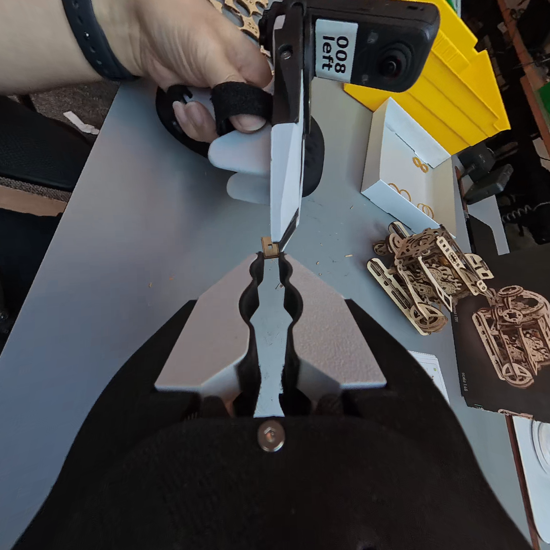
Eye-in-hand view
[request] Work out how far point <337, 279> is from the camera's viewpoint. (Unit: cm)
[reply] 26.7
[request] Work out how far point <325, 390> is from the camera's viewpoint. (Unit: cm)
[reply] 6.6
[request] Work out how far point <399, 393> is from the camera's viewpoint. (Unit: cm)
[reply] 6.2
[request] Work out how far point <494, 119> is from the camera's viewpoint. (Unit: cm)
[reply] 37.7
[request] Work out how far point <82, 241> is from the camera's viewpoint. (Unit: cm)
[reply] 16.4
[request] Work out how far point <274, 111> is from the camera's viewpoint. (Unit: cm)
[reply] 12.8
